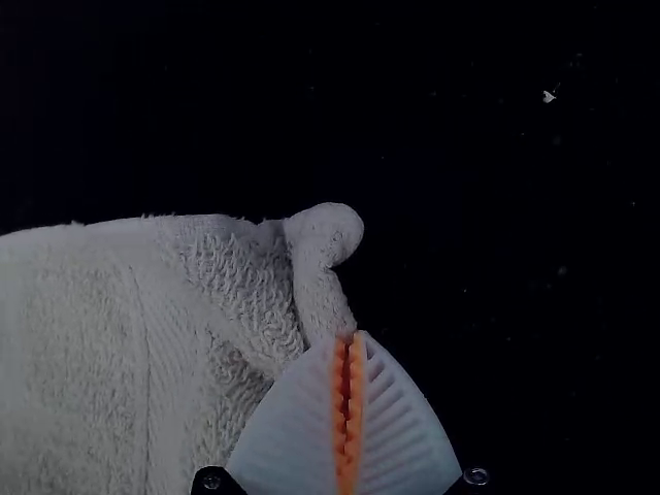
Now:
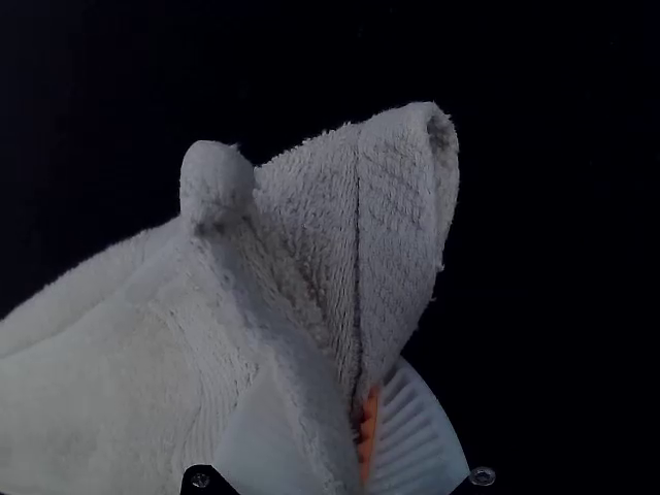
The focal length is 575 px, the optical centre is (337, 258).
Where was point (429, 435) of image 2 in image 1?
moved
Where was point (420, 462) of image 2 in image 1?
moved
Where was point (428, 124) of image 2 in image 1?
moved
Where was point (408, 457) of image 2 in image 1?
moved
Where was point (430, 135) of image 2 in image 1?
moved
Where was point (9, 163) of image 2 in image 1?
out of view
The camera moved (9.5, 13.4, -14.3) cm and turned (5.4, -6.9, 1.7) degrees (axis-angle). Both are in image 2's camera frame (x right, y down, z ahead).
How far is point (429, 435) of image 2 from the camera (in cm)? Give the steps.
Same point in image 1: it moved, so can't triangulate
Depth by eye ≈ 11.1 cm
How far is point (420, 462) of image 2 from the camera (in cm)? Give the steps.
Same point in image 1: it moved, so can't triangulate
Depth by eye ≈ 10.8 cm
